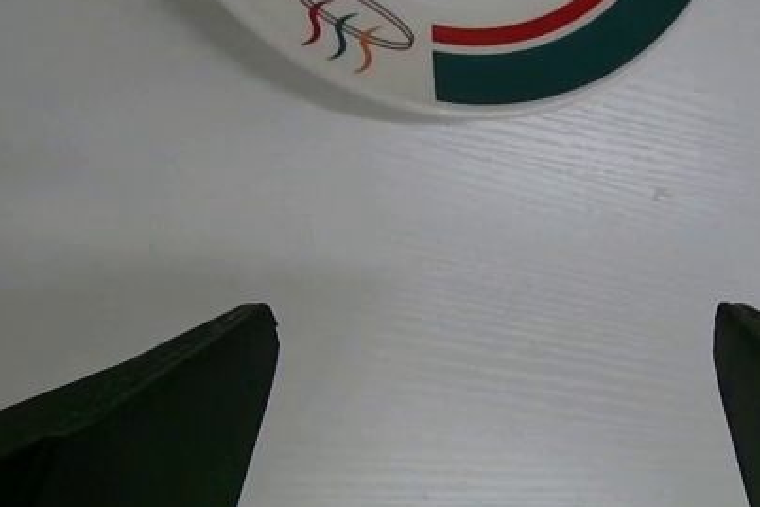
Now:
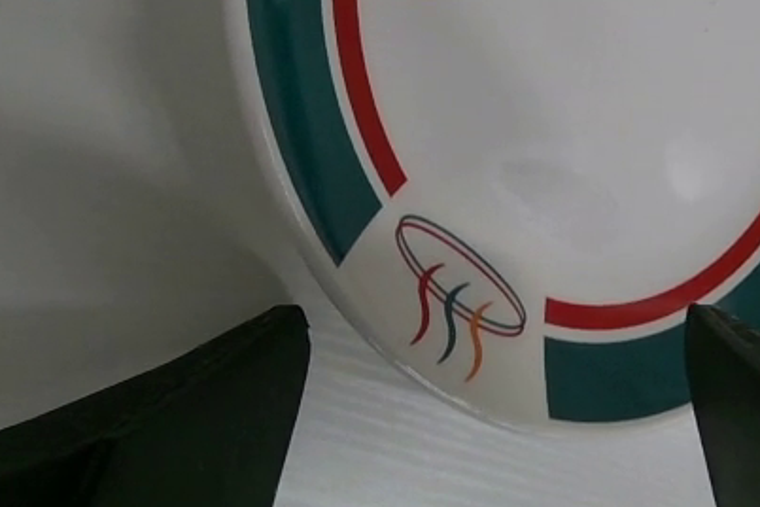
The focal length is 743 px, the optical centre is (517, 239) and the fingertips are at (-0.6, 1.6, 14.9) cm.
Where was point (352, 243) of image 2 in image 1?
out of view
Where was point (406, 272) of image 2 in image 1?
[296, 3]
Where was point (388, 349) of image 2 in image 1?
[281, 46]
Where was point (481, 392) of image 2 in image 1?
[371, 80]
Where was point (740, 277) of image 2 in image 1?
out of view
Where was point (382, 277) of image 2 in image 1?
[273, 2]
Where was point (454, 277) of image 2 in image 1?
[343, 9]
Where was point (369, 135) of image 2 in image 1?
out of view
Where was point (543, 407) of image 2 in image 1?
[431, 94]
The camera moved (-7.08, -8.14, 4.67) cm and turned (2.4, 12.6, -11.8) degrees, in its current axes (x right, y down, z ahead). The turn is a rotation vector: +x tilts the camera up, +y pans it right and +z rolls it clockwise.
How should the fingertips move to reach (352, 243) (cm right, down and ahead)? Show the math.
Same point in image 1: out of view, so can't triangulate
Estimated depth: about 13.5 cm
Right of the camera = (x - centre x) * depth / focal length = (352 - 517) * 13.5 / 743 = -3.0 cm
Down from the camera = (y - centre y) * depth / focal length = (243 - 239) * 13.5 / 743 = 0.1 cm
Offset = (right, down, depth) - fingertips = (-3.0, 0.1, 13.5) - (-0.6, 1.6, 14.9) = (-2.4, -1.5, -1.4) cm
Would the fingertips close on that exact spot? no
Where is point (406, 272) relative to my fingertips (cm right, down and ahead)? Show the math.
Same point in image 1: (296, 3)
Lens distortion: small
With the camera's turn undone = (296, 3) rotated by (-2.4, -12.6, 11.8) degrees = (165, -43)
Parallax in y = -43 - 272 = -315 px
Pixels from centre = -43 - 239 = -282 px
Depth = (focal length * move down - pixels from centre * move ahead) / parallax = (743 * (-8.14) - (-282) * 4.67) / (-315) = (-6048.02 - (-1316.94)) / (-315) = -4731.08 / (-315) = 15.0 cm
Right of the camera = (x - centre x) * depth / focal length = (406 - 517) * 15.0 / 743 = -2.2 cm
Down from the camera = (y - centre y) * depth / focal length = (272 - 239) * 15.0 / 743 = 0.7 cm
Offset = (right, down, depth) - fingertips = (-2.2, 0.7, 15.0) - (-0.6, 1.6, 14.9) = (-1.6, -0.9, 0.1) cm
Would the fingertips close on that exact spot? maybe
